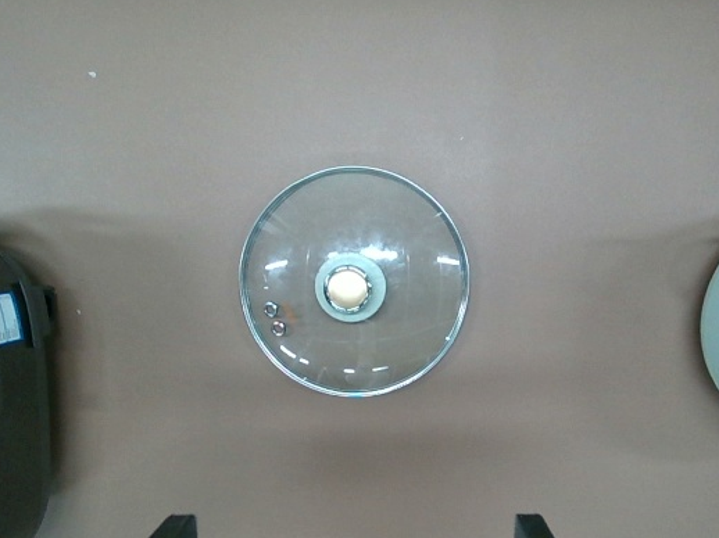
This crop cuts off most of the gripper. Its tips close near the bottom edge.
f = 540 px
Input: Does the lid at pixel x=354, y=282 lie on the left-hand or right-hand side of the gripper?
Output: Left
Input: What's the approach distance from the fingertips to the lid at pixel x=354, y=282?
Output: 13.7 in
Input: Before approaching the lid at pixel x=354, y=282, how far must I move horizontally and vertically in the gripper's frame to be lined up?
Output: Left by 1.0 in / up by 2.8 in
